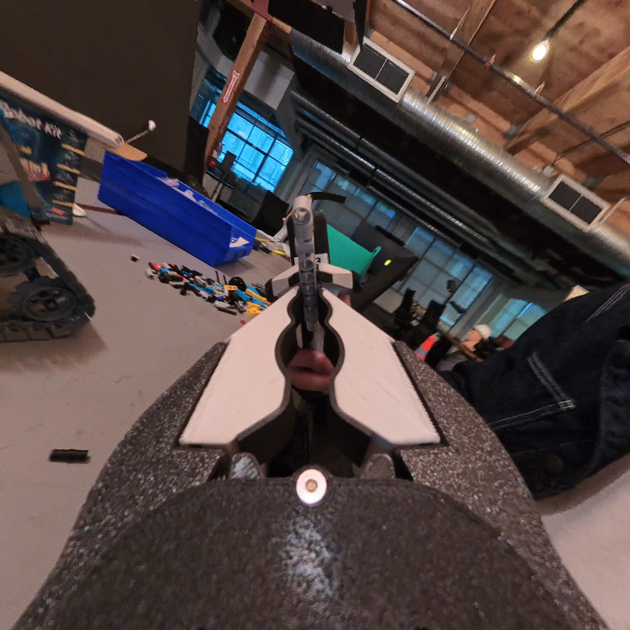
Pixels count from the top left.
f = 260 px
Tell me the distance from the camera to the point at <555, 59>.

2.53 meters

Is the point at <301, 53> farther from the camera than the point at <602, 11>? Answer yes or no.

yes

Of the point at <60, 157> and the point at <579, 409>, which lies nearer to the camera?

the point at <579, 409>

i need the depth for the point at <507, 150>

3.48 meters

